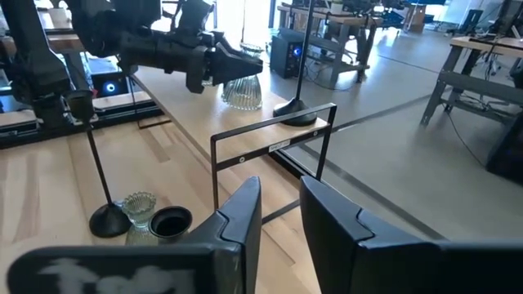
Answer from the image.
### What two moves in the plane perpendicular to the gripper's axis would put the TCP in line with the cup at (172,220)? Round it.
Move 3 in left and 3 in down.

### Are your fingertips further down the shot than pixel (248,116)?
Yes.

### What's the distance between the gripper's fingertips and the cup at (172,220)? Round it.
Something like 5 in.

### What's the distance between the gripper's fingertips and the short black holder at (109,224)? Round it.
Something like 15 in.

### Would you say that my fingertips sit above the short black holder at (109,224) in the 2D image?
Yes.

